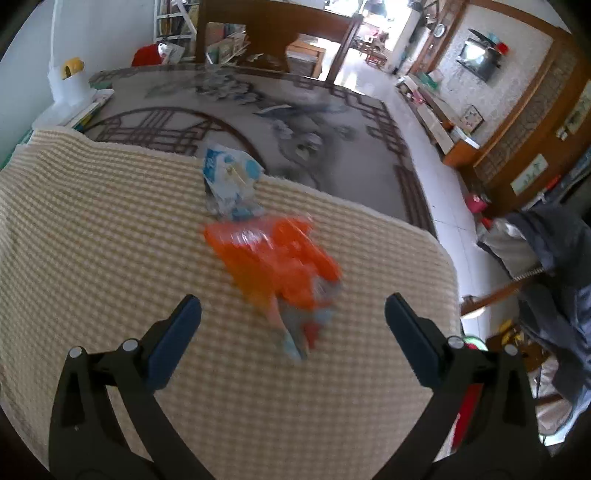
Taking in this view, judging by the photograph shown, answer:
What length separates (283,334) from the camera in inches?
6.23

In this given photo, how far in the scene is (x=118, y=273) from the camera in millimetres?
169

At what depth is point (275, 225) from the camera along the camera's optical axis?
205 mm

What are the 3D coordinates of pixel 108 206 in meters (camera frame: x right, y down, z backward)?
(-0.214, -0.029, -0.197)

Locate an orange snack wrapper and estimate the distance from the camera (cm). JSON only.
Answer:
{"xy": [277, 266], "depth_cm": 15.7}

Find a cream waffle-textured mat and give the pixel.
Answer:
(92, 240)

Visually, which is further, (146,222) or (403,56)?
(403,56)

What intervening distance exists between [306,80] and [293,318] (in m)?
0.52

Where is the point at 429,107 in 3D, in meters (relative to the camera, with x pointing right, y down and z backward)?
(1.721, -1.590, -2.199)

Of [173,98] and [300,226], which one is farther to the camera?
[173,98]

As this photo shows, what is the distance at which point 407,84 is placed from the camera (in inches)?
104.62

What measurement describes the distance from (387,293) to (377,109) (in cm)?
43.4

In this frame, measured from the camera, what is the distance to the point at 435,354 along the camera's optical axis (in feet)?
0.20

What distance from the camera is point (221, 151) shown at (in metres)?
0.23

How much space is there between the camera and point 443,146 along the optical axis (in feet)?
6.48

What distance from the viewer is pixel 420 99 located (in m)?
2.35

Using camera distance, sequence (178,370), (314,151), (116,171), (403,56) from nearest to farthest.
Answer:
1. (178,370)
2. (116,171)
3. (314,151)
4. (403,56)

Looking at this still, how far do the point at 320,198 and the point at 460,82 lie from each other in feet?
11.13

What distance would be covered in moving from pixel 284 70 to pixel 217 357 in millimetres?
625
